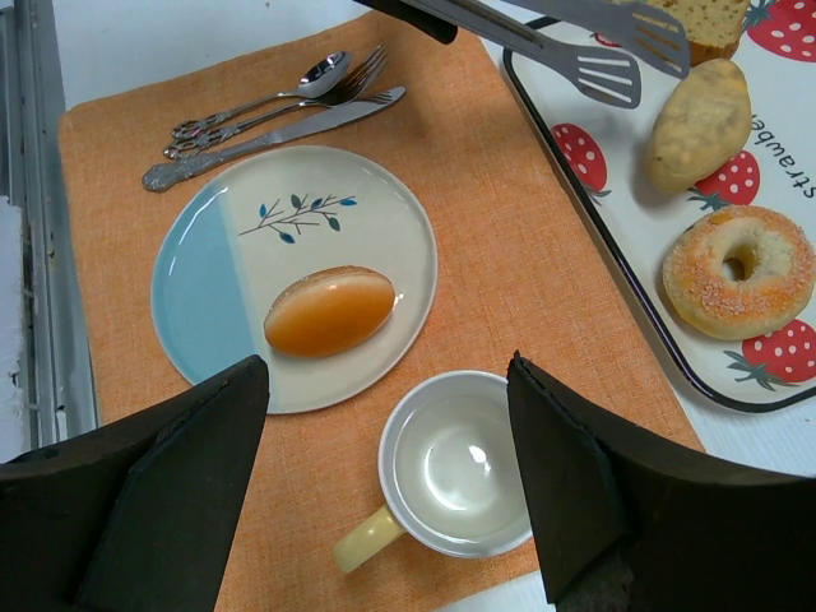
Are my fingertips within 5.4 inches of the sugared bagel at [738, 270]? No
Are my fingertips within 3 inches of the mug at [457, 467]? No
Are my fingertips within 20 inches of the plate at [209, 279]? Yes
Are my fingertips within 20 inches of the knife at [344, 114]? Yes
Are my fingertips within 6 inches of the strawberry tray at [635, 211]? No
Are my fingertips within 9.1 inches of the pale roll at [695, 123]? No
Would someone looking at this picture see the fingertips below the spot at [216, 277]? Yes
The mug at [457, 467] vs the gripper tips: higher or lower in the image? Lower
